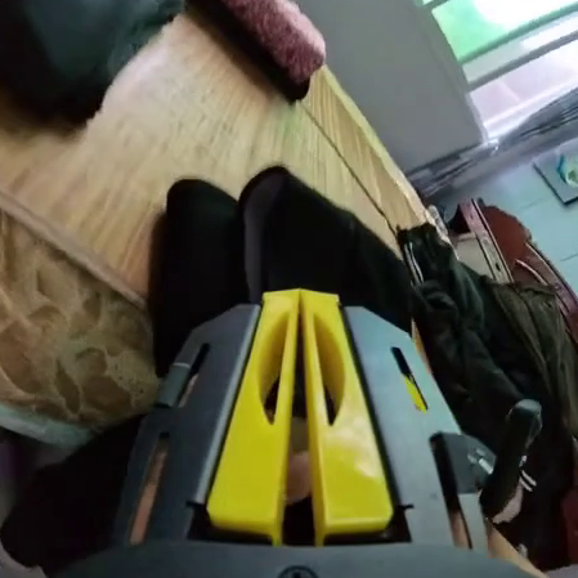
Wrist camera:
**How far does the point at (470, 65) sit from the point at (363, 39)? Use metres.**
0.968 metres.

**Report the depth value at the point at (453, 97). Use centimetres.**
247.5 centimetres.

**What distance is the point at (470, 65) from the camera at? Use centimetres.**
242.4 centimetres.

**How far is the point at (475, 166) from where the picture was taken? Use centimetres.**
289.3 centimetres.

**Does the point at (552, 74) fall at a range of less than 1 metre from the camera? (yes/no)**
No.

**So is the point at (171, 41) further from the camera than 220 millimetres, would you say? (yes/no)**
Yes.

